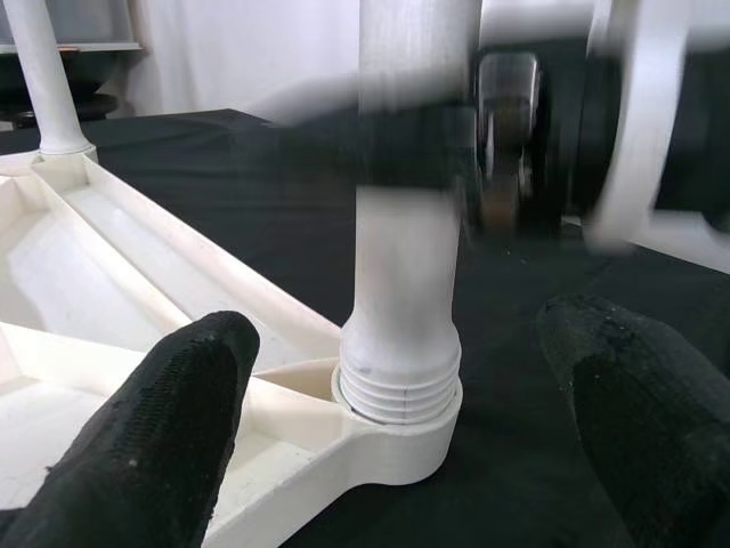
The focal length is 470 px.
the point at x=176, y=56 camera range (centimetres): 87
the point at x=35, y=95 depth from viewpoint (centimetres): 41
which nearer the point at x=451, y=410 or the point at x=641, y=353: point at x=641, y=353
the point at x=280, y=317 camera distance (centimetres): 25
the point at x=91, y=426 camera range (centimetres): 6
